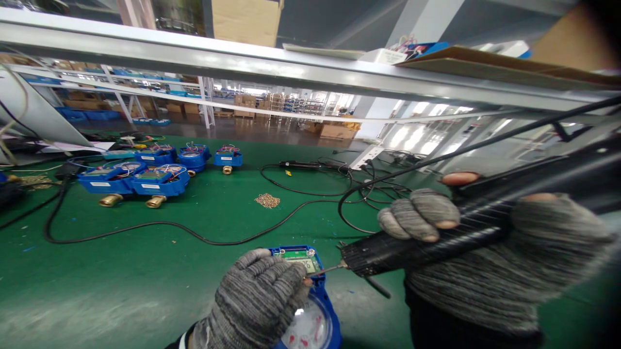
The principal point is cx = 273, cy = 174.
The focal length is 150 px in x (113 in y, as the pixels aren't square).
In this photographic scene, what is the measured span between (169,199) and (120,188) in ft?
0.406

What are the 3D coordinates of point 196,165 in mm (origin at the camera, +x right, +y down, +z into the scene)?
(-307, -46, 597)

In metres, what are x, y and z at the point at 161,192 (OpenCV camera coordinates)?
(-0.310, 0.067, 0.414)

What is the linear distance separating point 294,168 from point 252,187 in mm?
303

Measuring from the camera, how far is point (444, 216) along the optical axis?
102 mm

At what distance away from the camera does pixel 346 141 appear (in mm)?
5817

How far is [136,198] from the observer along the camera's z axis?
1.557 ft

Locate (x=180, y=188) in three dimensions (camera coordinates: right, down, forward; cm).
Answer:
(-27.1, 5.7, 43.6)

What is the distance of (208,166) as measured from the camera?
73.8 centimetres

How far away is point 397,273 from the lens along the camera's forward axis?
0.126 meters

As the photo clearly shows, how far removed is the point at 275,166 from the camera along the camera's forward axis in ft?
2.467

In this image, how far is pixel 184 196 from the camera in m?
0.495

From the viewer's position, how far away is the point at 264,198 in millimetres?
509

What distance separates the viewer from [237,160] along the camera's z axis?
2.103ft
